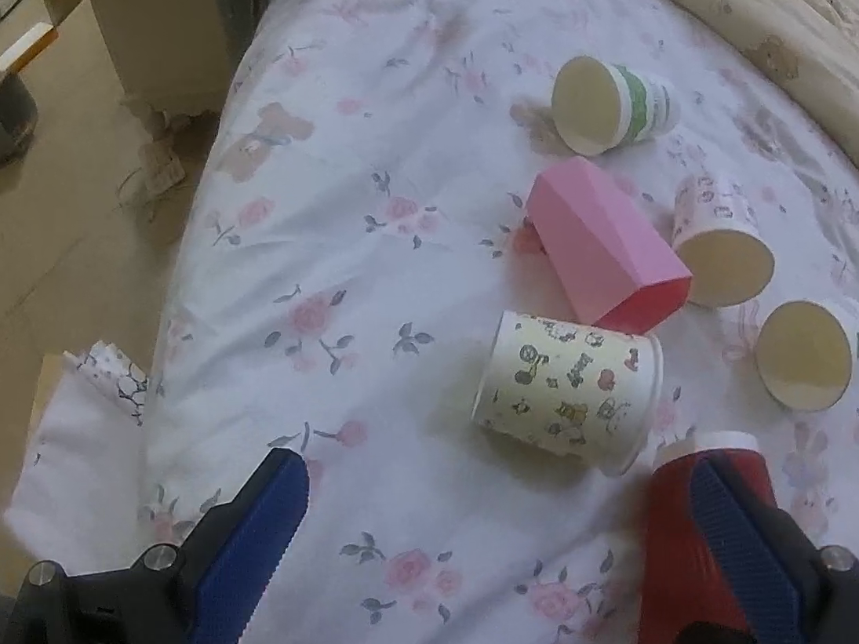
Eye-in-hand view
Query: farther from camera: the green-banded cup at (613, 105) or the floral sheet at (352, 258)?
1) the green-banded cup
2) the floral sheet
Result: 1)
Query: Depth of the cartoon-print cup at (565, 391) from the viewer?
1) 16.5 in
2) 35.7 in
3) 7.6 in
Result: 3)
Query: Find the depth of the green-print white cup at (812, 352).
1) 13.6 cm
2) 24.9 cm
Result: 2)
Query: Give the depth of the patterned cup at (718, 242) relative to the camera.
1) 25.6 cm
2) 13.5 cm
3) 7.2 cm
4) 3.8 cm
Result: 1)
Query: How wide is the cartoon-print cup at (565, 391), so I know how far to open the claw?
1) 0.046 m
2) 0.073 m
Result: 2)
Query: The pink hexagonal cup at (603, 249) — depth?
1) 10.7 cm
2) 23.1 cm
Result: 2)
